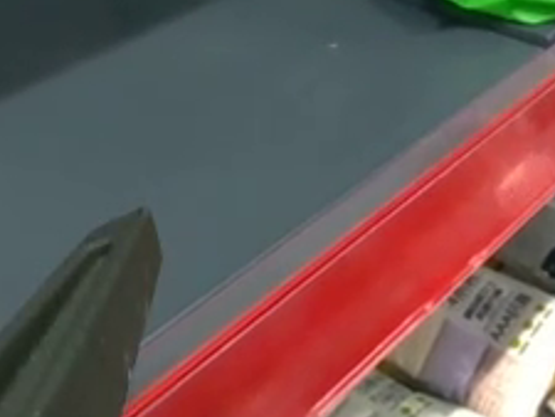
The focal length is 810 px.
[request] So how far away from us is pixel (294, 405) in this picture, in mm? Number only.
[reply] 228
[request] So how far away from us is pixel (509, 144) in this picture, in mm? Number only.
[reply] 274
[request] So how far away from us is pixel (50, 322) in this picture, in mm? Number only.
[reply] 108
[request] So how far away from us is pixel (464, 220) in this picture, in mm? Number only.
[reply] 263
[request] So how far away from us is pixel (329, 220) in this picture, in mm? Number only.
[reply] 232
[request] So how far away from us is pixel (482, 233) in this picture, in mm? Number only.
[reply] 269
